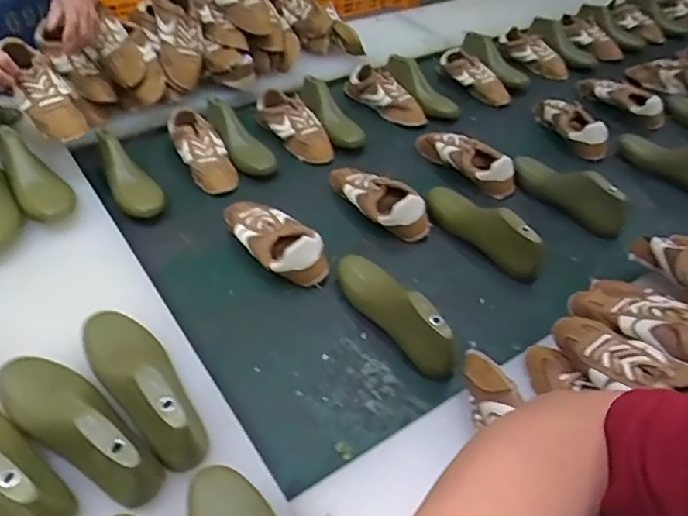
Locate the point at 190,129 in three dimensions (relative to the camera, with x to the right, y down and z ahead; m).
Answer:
(-0.301, -0.253, 1.085)

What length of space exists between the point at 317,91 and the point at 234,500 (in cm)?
91.8

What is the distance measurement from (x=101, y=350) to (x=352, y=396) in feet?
1.035

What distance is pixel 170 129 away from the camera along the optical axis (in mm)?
1119

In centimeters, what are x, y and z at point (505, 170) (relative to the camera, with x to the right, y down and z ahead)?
(32.1, -17.3, 109.9)

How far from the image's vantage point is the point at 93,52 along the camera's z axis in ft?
3.584

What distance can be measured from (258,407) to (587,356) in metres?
0.403

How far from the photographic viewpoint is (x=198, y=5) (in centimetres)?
123.3

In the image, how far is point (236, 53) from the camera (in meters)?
1.216

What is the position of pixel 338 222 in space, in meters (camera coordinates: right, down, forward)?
(-0.011, -0.064, 1.001)

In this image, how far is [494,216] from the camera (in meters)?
0.904

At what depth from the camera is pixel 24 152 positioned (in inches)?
35.81

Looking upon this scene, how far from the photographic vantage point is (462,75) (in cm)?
147.0

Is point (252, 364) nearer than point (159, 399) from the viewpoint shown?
No

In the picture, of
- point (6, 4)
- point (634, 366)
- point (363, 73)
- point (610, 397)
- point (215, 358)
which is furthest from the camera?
point (363, 73)

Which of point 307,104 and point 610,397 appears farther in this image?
point 307,104

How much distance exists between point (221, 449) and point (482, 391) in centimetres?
29.6

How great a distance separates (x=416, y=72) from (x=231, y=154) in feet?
1.718

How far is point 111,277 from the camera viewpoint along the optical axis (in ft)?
2.679

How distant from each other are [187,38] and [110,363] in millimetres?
793

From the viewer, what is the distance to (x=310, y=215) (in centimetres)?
103.1

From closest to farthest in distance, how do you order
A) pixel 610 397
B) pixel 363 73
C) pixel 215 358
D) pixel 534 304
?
pixel 610 397 < pixel 215 358 < pixel 534 304 < pixel 363 73

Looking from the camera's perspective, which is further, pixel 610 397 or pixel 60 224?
pixel 60 224
